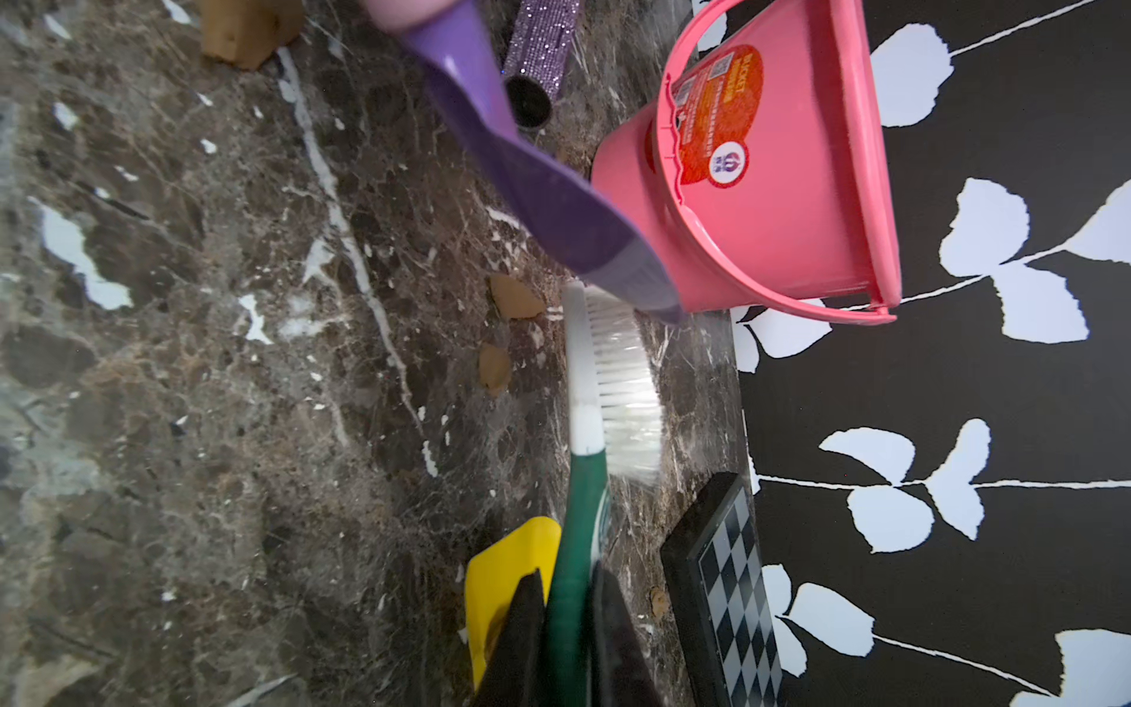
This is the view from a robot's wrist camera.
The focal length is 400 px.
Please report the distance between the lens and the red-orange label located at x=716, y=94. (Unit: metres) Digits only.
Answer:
0.238
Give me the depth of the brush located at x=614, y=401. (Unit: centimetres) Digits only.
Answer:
12.0
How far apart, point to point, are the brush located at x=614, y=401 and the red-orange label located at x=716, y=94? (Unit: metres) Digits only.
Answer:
0.215
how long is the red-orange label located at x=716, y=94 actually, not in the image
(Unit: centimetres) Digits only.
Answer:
7.2
